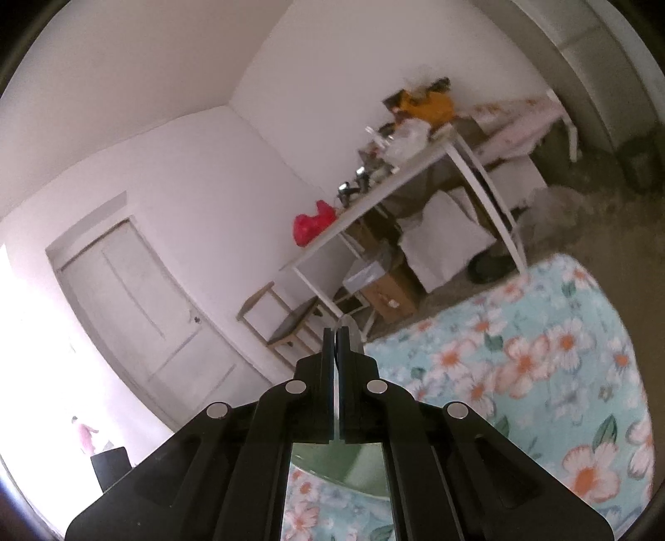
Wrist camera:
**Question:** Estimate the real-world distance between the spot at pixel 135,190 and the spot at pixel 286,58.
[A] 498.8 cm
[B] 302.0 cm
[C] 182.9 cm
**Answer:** C

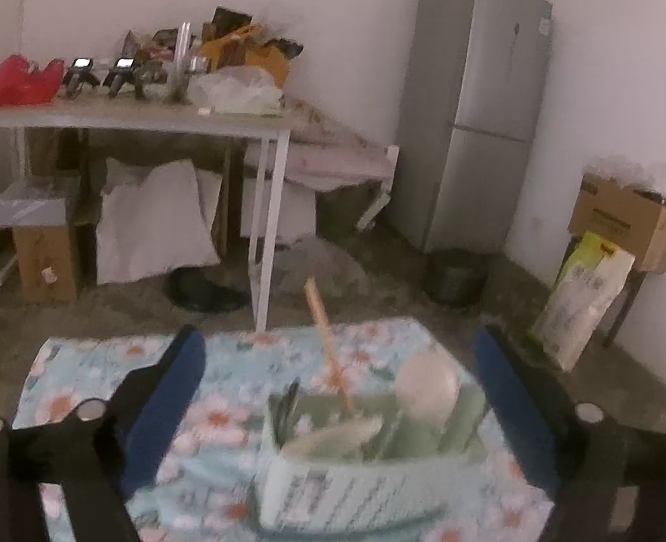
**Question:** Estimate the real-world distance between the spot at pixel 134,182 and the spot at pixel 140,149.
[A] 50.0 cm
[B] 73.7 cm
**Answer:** A

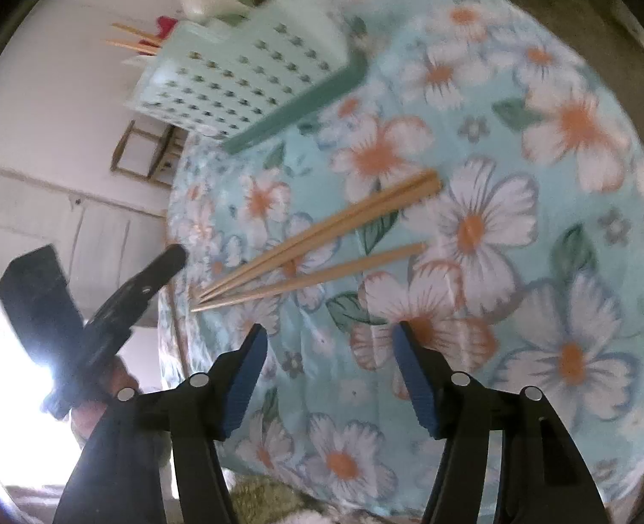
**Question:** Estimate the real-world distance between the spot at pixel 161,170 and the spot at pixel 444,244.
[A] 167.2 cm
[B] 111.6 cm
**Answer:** A

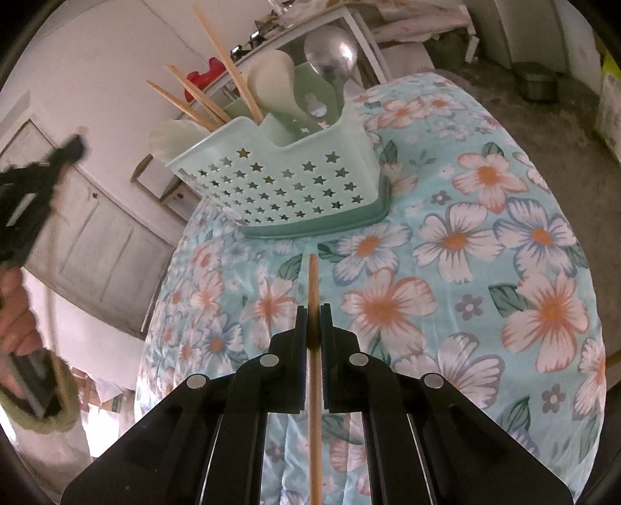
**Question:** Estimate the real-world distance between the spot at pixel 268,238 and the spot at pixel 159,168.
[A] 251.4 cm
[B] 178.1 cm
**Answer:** B

